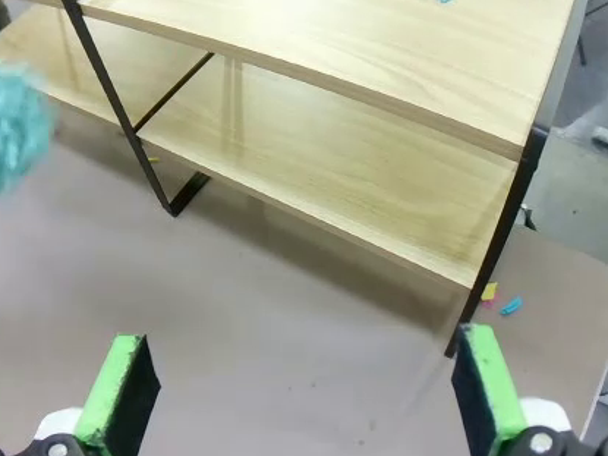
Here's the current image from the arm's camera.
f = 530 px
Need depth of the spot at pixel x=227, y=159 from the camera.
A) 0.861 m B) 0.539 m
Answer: B
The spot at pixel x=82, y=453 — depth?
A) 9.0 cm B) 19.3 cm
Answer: A
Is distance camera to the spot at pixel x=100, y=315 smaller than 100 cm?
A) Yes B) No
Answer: A
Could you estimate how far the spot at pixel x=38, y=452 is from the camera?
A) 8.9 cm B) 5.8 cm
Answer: A
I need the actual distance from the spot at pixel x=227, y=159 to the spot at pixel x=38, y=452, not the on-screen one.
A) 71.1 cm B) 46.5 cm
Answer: B
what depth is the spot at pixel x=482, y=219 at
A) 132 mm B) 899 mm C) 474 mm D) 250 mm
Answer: C
